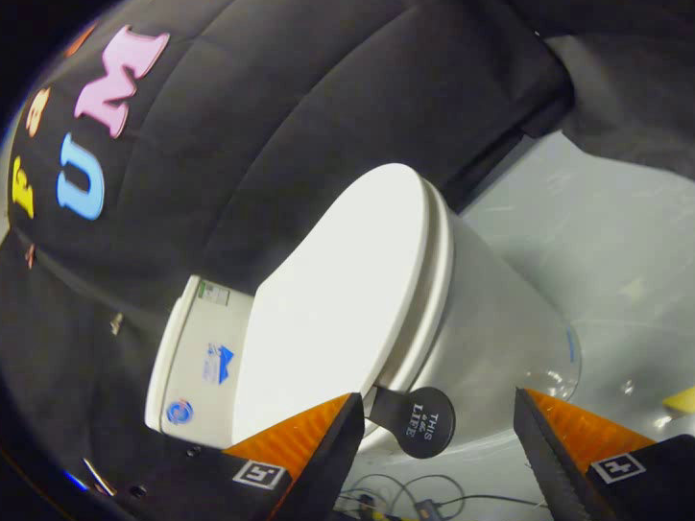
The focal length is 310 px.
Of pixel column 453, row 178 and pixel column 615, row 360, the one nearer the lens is pixel column 615, row 360.
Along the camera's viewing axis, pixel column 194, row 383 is 460mm out.
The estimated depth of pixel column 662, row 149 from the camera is 440mm.
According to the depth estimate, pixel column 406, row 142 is 805mm from the camera.
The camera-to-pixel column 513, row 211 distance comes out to 862mm.
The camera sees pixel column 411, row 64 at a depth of 621mm.
